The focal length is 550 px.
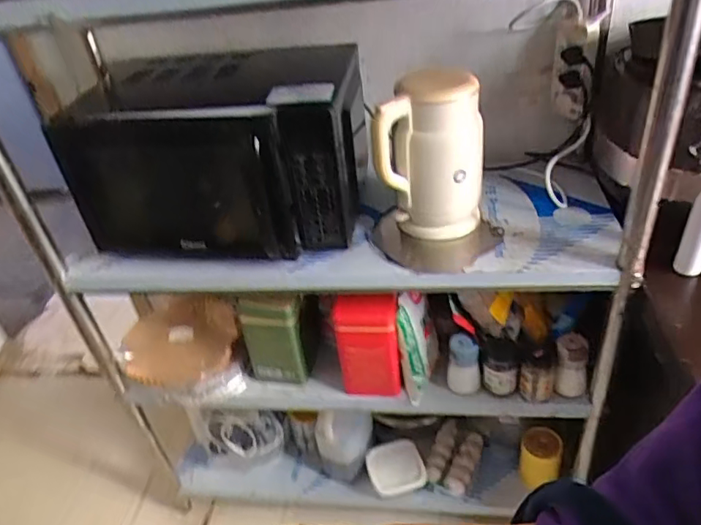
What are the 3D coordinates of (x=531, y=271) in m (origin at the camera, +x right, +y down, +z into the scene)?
(0.282, 0.014, 0.854)

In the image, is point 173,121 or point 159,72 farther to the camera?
point 159,72

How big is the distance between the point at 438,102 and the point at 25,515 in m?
1.529

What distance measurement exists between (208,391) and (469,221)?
58.9 cm

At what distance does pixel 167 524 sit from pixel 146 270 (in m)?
0.794

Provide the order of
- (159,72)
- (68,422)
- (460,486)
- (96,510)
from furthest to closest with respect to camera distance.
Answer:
(68,422) > (96,510) > (460,486) > (159,72)

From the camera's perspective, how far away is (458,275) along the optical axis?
34.20 inches

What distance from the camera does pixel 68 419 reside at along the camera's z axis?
1715mm

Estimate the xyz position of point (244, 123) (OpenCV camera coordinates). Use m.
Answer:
(-0.146, -0.193, 0.758)

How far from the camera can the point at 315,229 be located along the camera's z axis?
0.884 m

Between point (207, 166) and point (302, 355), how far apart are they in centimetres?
43.7

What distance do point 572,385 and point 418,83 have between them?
0.604m

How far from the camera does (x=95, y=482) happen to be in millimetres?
1537

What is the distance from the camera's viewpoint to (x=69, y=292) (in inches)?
38.35

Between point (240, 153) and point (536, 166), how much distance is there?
57.4 centimetres

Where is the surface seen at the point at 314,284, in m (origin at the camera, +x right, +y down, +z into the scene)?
(-0.060, 0.037, 0.903)

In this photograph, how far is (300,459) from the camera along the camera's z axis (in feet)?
4.567

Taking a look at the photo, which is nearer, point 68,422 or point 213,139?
point 213,139

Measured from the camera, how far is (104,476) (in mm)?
1550

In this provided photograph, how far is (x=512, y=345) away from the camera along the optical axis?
104.6 cm

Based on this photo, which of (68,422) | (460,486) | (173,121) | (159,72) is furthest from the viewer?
(68,422)

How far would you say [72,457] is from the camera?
1.611 m

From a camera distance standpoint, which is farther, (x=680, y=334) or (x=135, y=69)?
(x=135, y=69)
